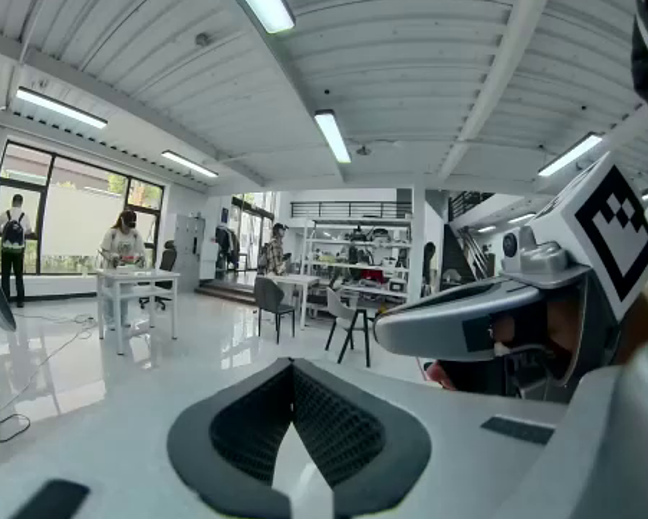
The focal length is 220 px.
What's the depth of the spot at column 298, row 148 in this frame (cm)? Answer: ~315.1 centimetres
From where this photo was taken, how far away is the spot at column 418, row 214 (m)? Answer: ~3.907 metres
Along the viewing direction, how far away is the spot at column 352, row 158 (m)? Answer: ~3.685 metres
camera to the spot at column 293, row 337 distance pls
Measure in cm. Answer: ~287.1 centimetres
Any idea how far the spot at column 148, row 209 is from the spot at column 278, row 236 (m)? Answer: ~3.364 metres
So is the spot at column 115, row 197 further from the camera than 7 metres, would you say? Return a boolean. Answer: false
